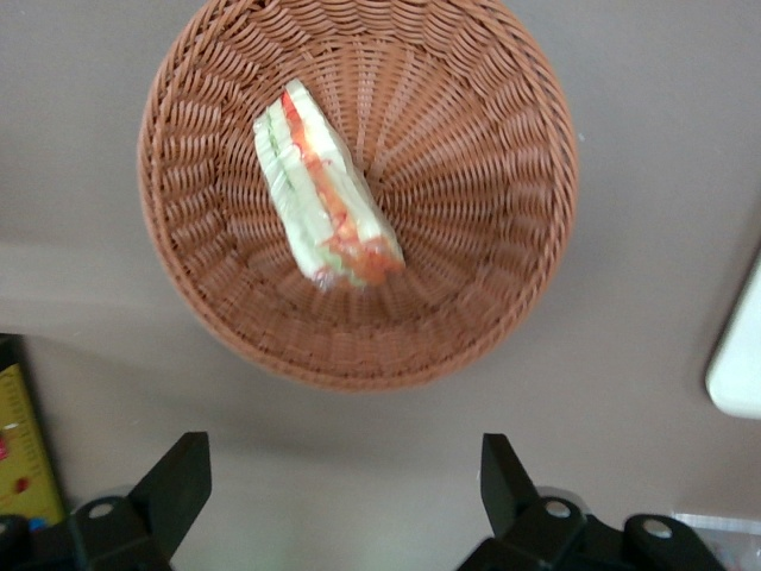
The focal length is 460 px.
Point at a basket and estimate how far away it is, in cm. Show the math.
Pixel: (440, 94)
Edge pixels: (142, 195), (576, 195)
Span in the image = 576 - 142 = 434 px
Real span ≈ 28.9 cm
Distance = focal length * real span / span in the image = 460 * 28.9 / 434 = 30.6 cm
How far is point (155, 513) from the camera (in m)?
0.113
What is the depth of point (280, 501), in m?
0.490
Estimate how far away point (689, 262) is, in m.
0.366
